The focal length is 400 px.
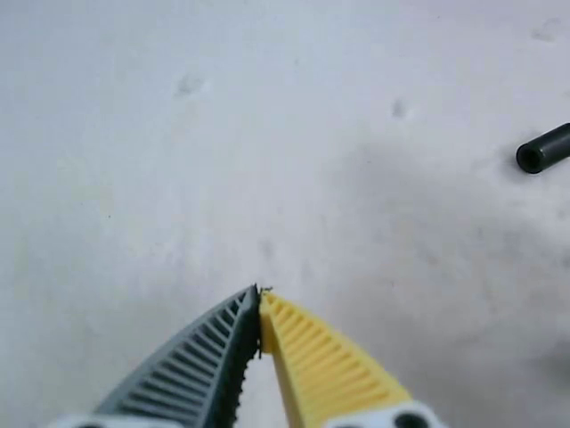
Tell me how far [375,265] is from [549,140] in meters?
0.118

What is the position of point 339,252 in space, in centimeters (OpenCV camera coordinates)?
(2.7, 1.8, 20.3)

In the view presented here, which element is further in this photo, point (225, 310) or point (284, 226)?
point (284, 226)

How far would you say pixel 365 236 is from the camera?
206mm

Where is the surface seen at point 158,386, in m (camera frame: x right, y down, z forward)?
(-0.027, 0.035, 0.084)

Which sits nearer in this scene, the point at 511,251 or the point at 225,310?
the point at 225,310

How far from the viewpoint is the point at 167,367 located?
3.60 inches

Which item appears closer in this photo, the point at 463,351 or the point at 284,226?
the point at 463,351

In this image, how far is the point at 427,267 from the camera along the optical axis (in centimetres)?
19.6

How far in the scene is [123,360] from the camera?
0.183 metres

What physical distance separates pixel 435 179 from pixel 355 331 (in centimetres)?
9.6

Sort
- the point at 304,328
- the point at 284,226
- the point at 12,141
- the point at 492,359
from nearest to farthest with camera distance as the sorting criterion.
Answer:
1. the point at 304,328
2. the point at 492,359
3. the point at 284,226
4. the point at 12,141

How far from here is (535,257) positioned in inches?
7.64

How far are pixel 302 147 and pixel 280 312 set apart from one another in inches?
5.61

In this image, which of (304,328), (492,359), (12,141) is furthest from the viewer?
(12,141)

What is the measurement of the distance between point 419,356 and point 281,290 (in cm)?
6.7

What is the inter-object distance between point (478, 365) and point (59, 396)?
183mm

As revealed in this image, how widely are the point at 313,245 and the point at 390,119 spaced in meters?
0.099

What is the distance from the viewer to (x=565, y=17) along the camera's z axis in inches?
11.17

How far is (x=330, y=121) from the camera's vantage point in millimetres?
250

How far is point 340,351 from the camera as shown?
0.320 feet

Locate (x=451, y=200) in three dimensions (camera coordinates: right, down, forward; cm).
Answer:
(8.7, -0.9, 21.4)

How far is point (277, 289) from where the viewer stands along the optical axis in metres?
0.195
